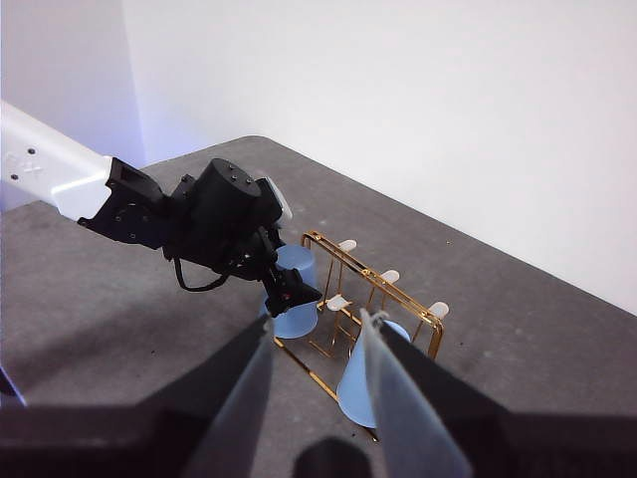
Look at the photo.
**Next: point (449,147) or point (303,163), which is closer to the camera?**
point (449,147)

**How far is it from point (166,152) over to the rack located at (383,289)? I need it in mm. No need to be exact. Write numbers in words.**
one thousand two hundred twenty-five millimetres

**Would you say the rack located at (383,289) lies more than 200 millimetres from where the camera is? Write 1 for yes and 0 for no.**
1

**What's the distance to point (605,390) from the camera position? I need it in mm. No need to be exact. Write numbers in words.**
six hundred forty-seven millimetres

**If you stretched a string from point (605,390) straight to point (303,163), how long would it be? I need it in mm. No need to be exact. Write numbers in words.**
seven hundred sixty-two millimetres

